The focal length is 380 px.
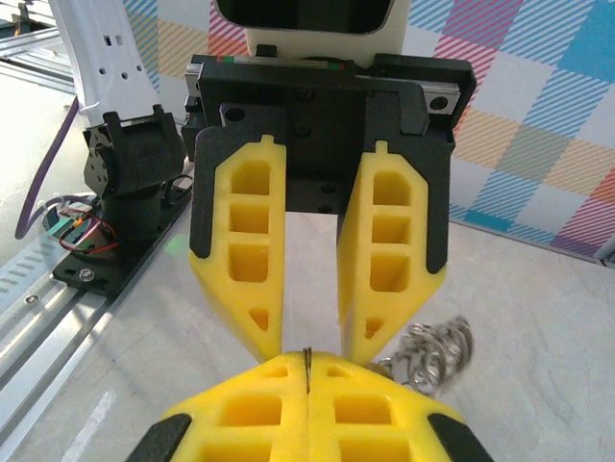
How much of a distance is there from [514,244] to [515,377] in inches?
10.90

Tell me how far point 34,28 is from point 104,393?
43.81 inches

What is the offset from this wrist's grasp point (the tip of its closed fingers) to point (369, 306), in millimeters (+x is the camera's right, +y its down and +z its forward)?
(16, -15, 8)

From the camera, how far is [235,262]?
106mm

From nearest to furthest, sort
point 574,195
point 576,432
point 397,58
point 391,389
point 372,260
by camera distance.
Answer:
1. point 391,389
2. point 372,260
3. point 397,58
4. point 576,432
5. point 574,195

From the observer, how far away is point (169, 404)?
0.309 metres

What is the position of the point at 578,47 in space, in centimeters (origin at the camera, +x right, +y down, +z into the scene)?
(39.0, -26.0, 52.8)

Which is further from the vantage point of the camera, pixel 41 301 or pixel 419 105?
pixel 41 301

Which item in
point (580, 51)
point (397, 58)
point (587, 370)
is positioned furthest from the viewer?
point (580, 51)

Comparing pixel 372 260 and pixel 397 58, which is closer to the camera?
pixel 372 260

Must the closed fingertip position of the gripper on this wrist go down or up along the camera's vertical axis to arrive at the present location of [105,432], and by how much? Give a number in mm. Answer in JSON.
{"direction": "down", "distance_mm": 117}

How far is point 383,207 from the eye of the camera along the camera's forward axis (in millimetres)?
105

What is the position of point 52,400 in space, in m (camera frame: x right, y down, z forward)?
(-0.195, 0.131, 0.292)

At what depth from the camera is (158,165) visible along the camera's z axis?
1.210 ft

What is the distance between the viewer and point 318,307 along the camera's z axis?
1.393 ft

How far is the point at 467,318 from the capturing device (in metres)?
0.462

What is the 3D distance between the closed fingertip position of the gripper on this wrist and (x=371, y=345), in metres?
0.019

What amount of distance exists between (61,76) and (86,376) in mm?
669

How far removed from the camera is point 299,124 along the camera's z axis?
0.414 ft

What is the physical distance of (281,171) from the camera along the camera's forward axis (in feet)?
0.351

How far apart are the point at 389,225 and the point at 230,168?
0.048 meters

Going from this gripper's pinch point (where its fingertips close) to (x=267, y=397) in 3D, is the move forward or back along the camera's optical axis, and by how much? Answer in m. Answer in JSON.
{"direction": "back", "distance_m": 0.022}

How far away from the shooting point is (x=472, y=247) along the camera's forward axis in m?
0.585

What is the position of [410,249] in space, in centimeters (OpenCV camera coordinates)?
(2.9, 0.5, 10.3)

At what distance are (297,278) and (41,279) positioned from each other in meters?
0.266

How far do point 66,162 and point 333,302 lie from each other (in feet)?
1.389
